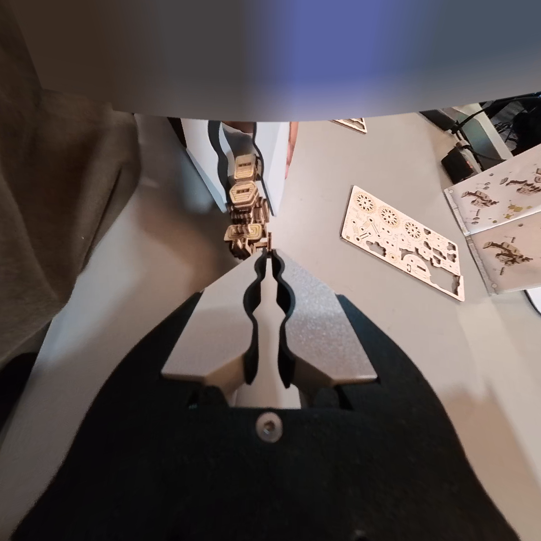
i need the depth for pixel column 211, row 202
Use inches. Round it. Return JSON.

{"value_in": 8}

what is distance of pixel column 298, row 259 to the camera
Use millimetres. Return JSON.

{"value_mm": 216}

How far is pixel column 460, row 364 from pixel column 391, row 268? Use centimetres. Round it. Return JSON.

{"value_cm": 11}

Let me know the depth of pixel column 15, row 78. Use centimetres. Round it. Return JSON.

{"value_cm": 13}

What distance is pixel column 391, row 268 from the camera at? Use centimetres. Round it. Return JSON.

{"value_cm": 25}

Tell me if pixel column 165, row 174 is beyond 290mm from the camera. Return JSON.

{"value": false}

